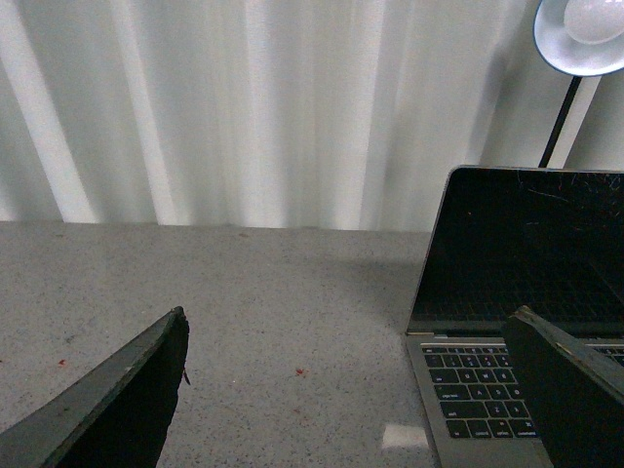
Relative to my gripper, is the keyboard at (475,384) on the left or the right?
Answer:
Right
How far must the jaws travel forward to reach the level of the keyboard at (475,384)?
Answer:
18.1 centimeters
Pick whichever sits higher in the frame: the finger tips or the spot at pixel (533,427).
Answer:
The finger tips
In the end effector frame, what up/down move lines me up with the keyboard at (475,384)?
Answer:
24.4 centimeters down
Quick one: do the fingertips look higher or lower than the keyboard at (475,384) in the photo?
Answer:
Higher
